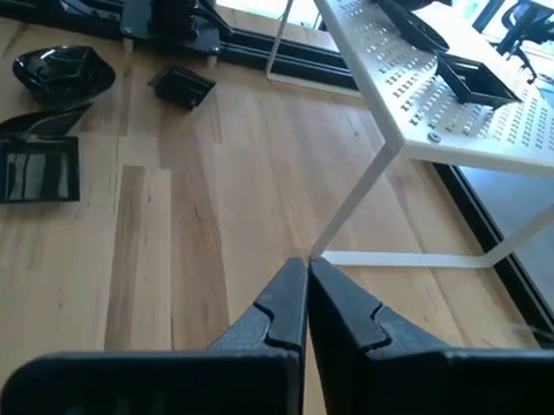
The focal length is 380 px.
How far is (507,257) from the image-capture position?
419 mm

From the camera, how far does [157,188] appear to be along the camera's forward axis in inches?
13.64

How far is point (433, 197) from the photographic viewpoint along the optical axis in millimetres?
483

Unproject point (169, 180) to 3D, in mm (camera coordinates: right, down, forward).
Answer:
(-103, -26, 357)

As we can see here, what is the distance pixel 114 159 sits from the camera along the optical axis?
0.352m

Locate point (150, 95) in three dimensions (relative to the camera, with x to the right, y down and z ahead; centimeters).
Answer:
(-14.5, -12.9, 42.9)

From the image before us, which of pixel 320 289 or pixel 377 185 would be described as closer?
pixel 320 289

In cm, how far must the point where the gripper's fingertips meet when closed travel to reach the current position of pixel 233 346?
5.3

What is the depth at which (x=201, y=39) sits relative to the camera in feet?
1.611

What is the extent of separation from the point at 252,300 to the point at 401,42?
278 mm

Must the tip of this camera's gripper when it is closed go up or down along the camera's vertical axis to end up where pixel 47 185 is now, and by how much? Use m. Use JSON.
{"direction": "up", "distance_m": 0.037}

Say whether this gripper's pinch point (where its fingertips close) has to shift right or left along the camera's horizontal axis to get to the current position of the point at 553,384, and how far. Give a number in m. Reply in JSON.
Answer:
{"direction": "right", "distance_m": 0.016}

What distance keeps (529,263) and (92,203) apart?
2.130 metres

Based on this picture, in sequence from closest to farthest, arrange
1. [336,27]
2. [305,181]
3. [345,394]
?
[345,394]
[336,27]
[305,181]

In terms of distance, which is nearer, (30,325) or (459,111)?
(30,325)

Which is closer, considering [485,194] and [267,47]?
[485,194]

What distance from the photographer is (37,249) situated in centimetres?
27.4

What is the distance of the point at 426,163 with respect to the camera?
0.531 m

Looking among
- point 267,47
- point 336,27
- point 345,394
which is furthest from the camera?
point 267,47

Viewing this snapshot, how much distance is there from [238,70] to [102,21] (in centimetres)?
17.8

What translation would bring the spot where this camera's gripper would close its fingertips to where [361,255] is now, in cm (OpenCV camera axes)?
(7.5, 2.9, 26.6)

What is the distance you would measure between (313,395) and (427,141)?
19.8 centimetres

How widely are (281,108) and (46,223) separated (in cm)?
31.3

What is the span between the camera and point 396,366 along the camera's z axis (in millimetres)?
49

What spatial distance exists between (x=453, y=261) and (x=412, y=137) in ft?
0.741

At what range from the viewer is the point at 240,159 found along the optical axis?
409 mm

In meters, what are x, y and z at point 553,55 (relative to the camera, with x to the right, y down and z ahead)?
(3.052, -1.677, 4.129)
